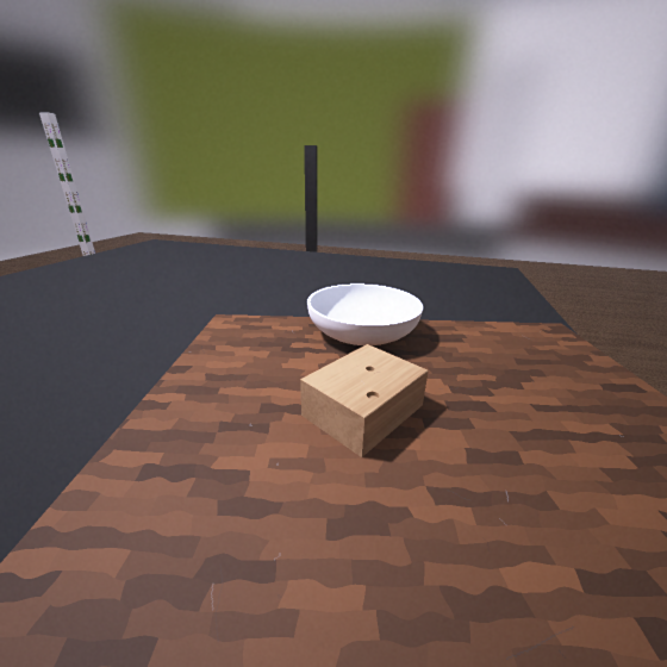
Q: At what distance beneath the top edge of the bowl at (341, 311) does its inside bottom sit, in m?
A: 0.033
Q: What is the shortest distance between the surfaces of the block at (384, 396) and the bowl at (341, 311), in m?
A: 0.028
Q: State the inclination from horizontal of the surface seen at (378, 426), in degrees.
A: 90
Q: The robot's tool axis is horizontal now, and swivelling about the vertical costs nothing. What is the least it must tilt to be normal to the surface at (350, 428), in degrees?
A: 0
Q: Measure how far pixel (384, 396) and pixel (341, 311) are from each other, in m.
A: 0.203
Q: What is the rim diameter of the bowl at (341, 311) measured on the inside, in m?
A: 0.118
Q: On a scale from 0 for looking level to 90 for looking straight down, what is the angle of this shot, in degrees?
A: 26
